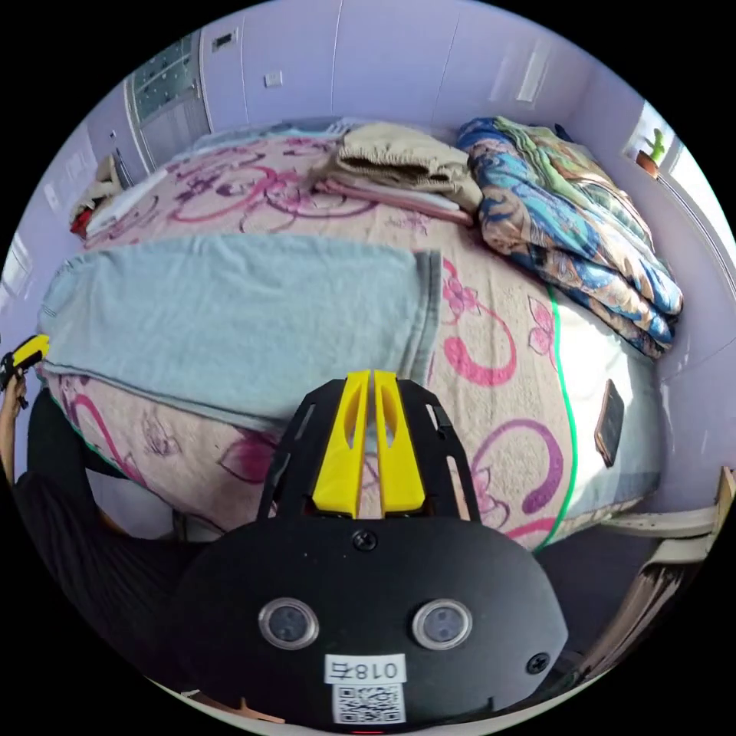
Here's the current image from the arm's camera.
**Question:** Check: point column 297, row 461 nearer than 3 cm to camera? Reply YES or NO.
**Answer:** NO

